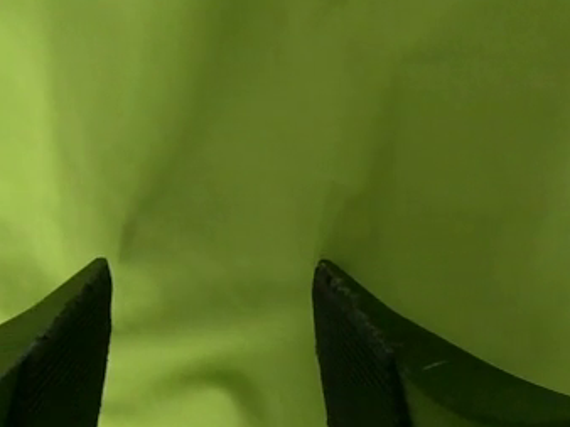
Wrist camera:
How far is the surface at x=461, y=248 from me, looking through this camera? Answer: approx. 14.2 centimetres
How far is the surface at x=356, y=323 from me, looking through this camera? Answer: approx. 10.3 centimetres
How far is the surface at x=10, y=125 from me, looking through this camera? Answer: approx. 15.5 centimetres
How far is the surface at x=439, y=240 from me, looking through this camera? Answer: approx. 14.2 centimetres
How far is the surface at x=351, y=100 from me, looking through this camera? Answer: approx. 13.5 centimetres
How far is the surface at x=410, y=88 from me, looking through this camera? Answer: approx. 13.2 centimetres
